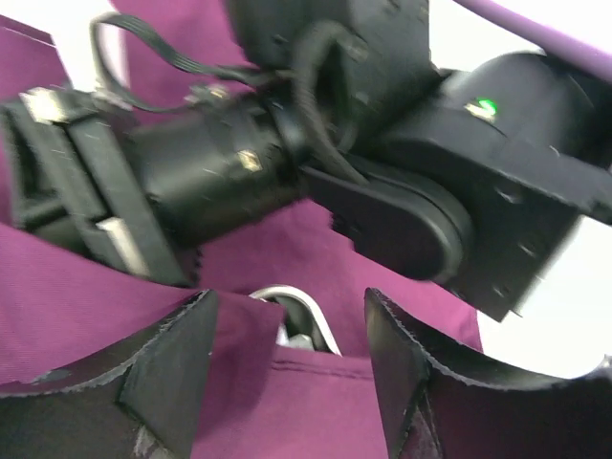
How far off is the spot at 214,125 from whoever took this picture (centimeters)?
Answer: 14.0 cm.
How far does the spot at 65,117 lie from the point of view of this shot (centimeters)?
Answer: 11.9 cm.
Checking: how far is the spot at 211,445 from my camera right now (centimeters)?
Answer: 17.0 cm.
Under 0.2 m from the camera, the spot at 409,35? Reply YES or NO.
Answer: YES.
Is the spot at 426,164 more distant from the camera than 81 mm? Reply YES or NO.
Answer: YES.
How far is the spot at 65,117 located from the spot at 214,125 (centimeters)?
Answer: 4.8 cm.
